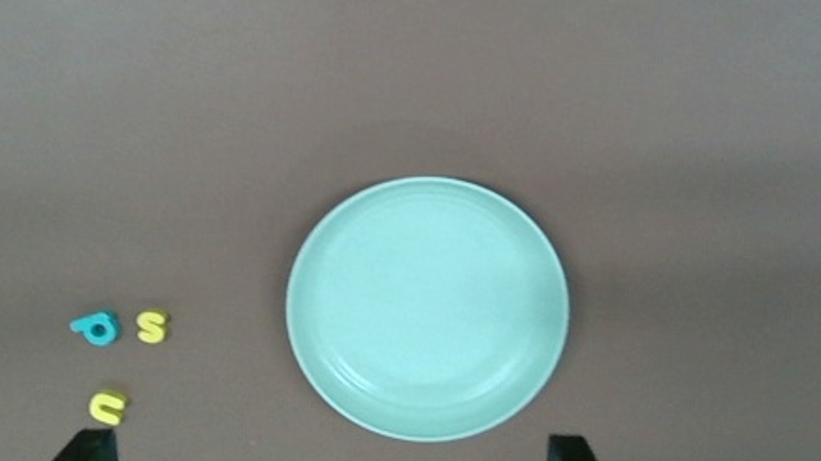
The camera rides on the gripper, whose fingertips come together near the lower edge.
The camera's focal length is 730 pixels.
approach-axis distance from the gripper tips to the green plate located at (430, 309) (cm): 36.7
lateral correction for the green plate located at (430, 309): right
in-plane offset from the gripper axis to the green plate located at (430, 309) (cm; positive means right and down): [4.6, 7.5]
